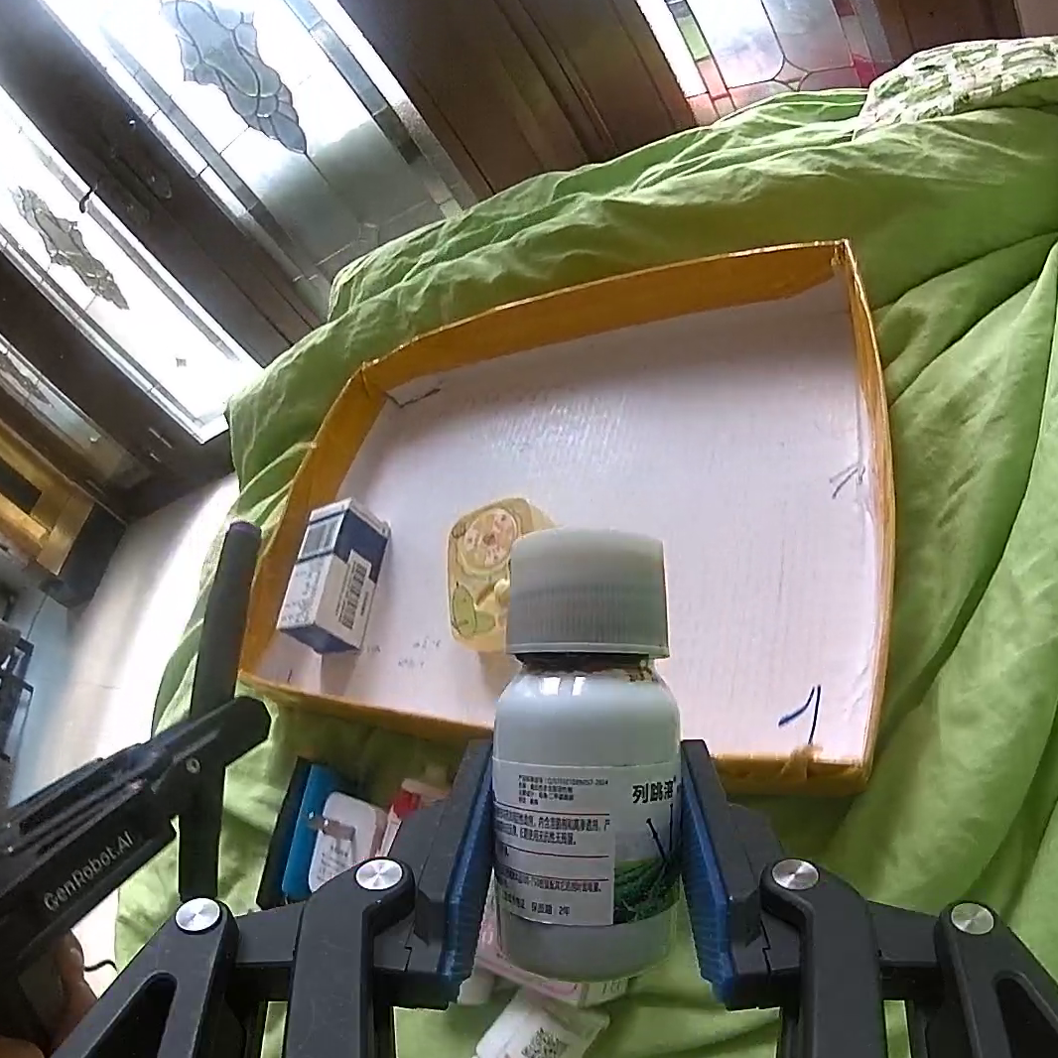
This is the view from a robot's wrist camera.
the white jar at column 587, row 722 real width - 3.1 centimeters
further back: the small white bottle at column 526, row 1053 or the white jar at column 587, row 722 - the small white bottle
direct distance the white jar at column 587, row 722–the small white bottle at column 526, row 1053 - 14.3 centimeters
